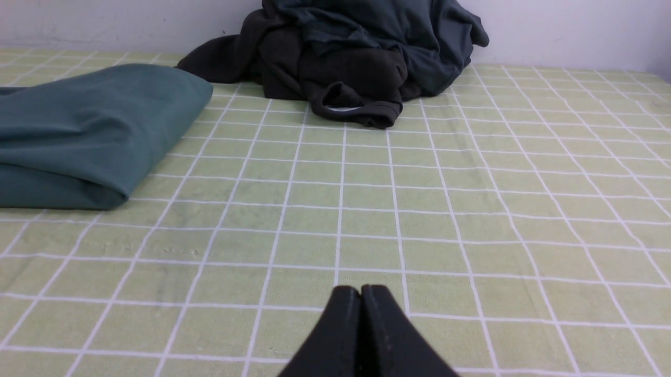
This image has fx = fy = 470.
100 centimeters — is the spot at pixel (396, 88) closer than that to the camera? Yes
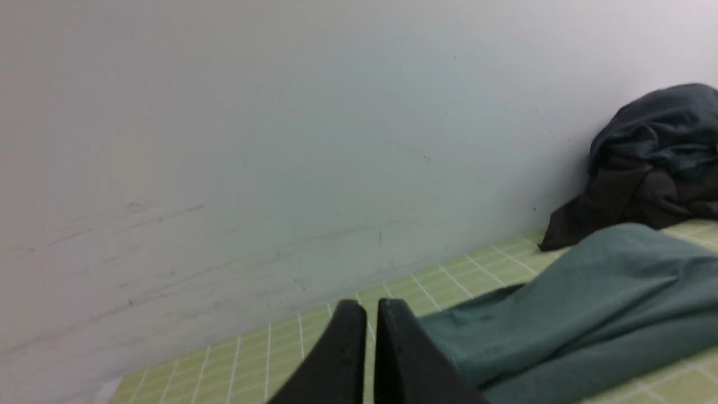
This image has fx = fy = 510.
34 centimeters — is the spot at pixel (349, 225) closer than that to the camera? No
